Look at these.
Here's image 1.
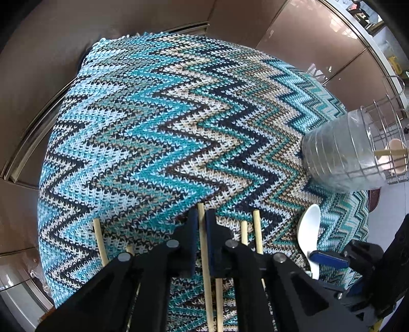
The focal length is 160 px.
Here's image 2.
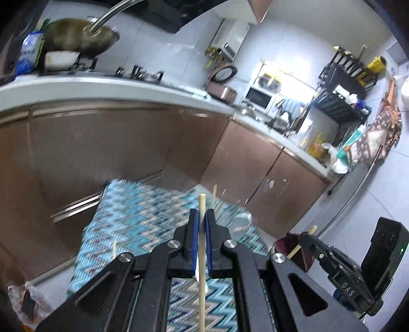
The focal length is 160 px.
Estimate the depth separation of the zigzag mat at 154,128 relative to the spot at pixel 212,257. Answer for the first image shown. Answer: About 53 mm
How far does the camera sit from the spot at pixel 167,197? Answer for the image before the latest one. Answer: About 119 mm
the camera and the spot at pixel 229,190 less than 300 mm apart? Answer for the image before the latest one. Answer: Yes
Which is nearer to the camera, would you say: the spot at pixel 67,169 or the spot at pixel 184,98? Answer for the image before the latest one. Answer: The spot at pixel 67,169
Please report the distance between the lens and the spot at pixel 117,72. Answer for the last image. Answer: About 400 mm
